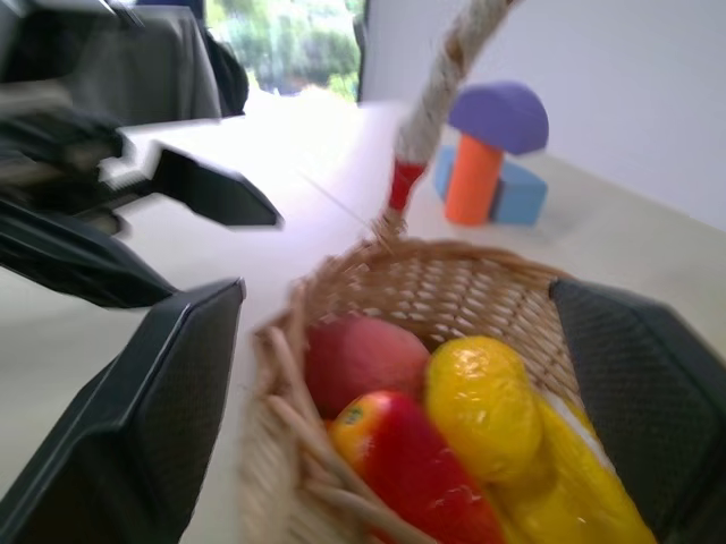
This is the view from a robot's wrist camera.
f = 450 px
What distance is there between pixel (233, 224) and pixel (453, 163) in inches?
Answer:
13.8
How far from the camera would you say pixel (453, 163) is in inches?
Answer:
20.1
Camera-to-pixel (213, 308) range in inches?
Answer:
3.3
